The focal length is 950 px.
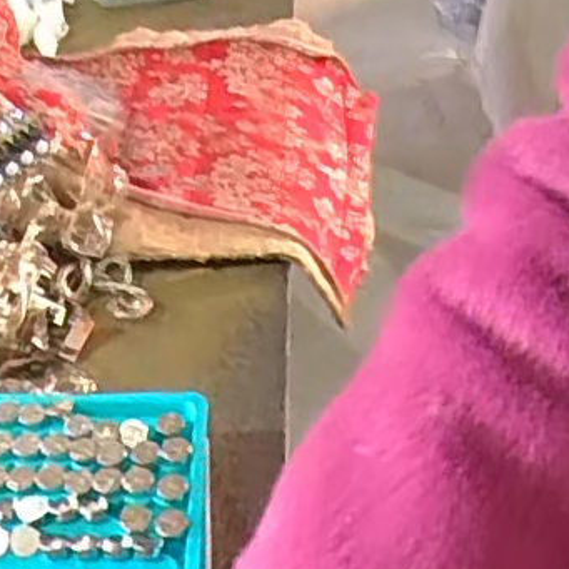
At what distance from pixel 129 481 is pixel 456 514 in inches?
6.06

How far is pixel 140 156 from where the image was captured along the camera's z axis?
587 millimetres

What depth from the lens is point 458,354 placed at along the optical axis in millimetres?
284

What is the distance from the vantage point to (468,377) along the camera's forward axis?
280 millimetres

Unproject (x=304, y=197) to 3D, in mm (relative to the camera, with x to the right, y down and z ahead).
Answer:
(11, -51, 562)

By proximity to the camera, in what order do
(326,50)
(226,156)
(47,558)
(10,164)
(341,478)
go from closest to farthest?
(341,478)
(47,558)
(10,164)
(226,156)
(326,50)

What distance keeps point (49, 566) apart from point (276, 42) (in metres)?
0.424

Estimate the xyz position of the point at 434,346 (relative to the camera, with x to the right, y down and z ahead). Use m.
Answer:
(0.044, 0.018, 0.288)

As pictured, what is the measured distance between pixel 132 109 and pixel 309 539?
1.359 ft

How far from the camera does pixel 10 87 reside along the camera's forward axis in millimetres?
556

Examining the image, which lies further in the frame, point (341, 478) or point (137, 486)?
point (137, 486)

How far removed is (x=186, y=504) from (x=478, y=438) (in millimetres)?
137

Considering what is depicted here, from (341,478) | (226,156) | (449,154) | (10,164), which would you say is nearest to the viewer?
(341,478)

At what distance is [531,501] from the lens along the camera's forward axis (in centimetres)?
27.0

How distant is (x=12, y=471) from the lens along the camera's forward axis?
1.228ft

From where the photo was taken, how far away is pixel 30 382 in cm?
45.7

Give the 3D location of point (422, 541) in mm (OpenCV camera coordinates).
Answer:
(36, 68, 258)

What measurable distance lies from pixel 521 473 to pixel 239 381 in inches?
8.57

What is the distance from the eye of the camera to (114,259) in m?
0.513

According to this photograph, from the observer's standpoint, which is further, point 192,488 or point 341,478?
point 192,488

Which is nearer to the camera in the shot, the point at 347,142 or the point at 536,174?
the point at 536,174

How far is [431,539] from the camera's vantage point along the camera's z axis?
0.258 metres

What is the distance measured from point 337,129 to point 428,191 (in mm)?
1006
